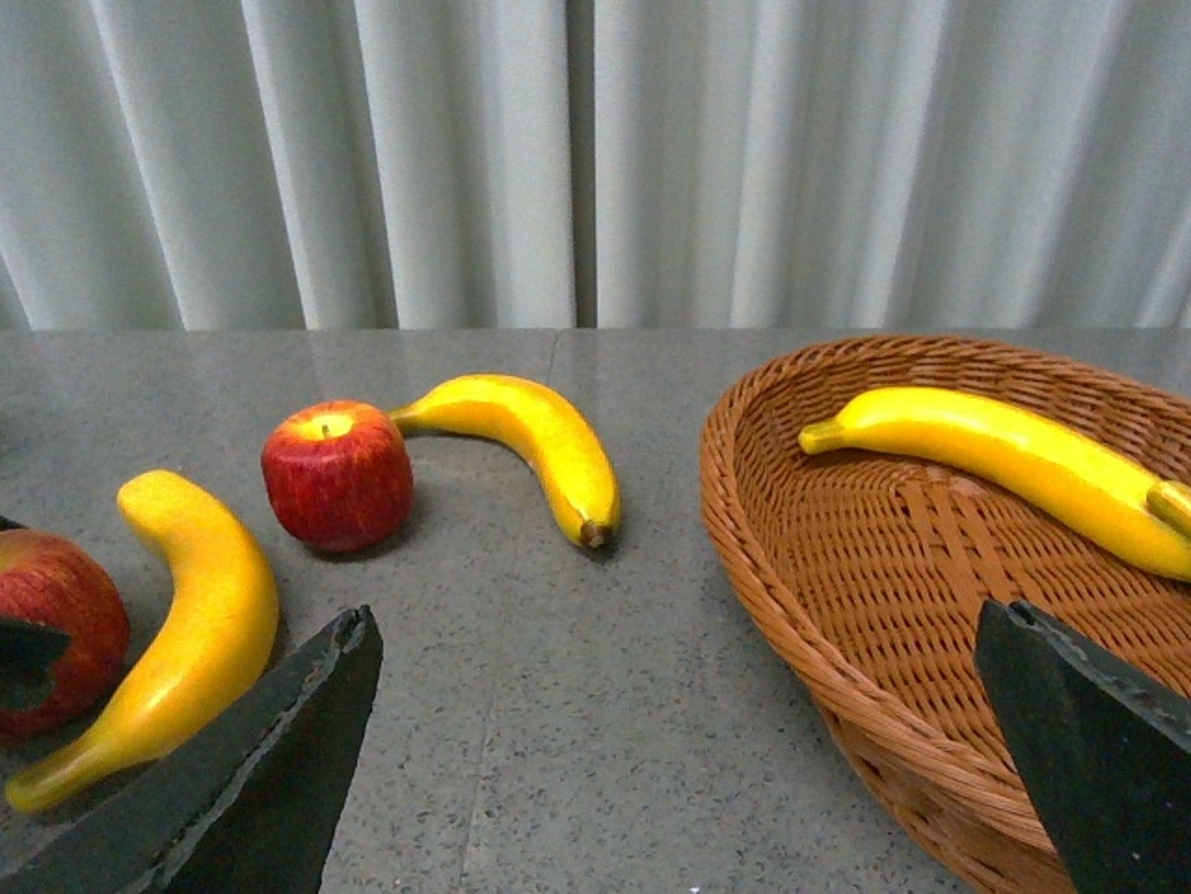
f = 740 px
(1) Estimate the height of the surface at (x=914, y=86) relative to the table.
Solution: It's 189 millimetres up.
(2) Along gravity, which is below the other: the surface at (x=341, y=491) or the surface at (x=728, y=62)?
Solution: The surface at (x=341, y=491) is lower.
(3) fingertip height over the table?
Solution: The drop is 153 millimetres.
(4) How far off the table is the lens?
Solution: The camera is at 222 millimetres.
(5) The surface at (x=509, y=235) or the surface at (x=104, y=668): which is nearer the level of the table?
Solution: The surface at (x=104, y=668) is lower.
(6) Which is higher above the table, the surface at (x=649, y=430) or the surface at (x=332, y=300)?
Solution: It's the surface at (x=332, y=300).
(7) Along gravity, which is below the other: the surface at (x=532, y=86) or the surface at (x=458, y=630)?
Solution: The surface at (x=458, y=630) is lower.
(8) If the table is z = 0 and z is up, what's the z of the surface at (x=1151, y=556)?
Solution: Its height is 24 millimetres.
